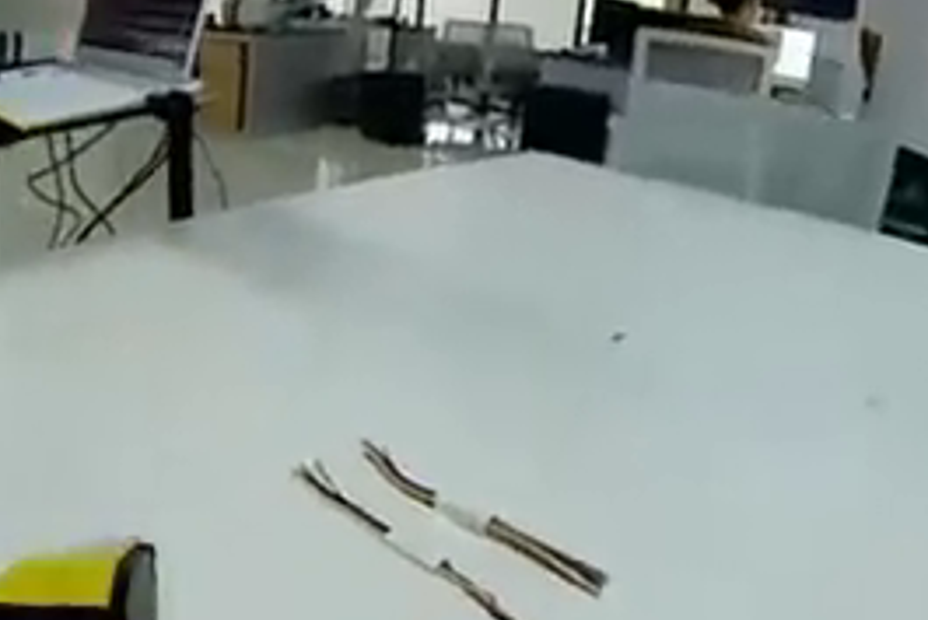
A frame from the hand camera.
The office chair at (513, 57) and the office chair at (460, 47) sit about 39.6 centimetres from each other.
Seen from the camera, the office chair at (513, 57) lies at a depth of 533.4 centimetres.
